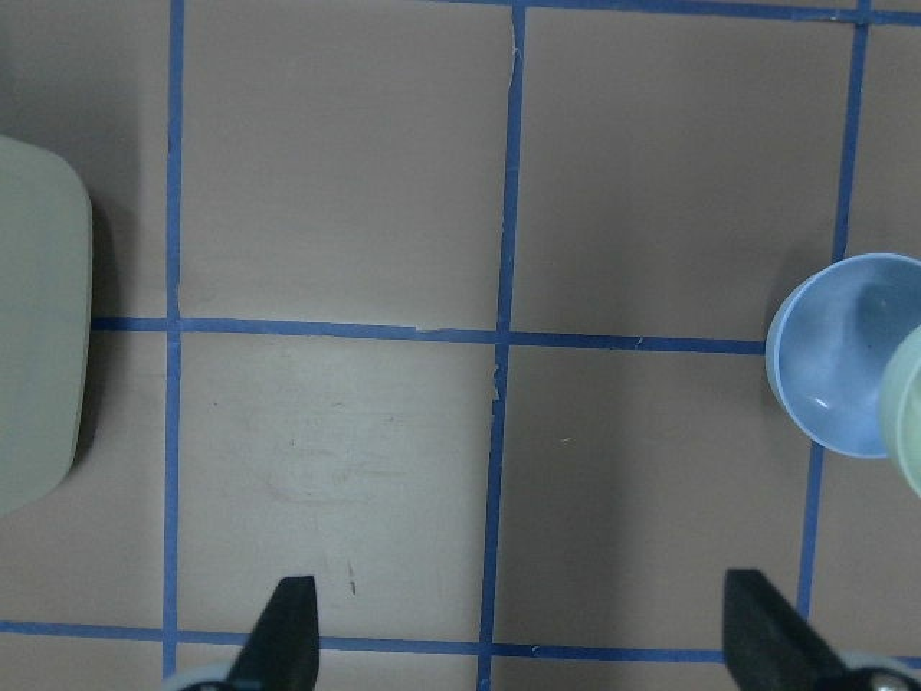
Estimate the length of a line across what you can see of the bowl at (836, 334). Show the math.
Actual size ≈ 12.5 cm
Edges: (814, 441), (863, 255)
Size in pixels = √((863 − 814)² + (441 − 255)²) = 192 px
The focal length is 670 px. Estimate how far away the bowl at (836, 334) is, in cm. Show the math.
Depth = focal length × actual size ÷ size in pixels = 670 × 12.5 ÷ 192 = 43.6 cm
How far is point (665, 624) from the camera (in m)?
0.509
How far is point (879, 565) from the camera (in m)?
0.506
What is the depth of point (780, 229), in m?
0.484
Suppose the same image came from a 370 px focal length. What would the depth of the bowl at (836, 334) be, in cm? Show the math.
Depth = focal length × actual size ÷ size in pixels = 370 × 12.5 ÷ 192 = 24.1 cm
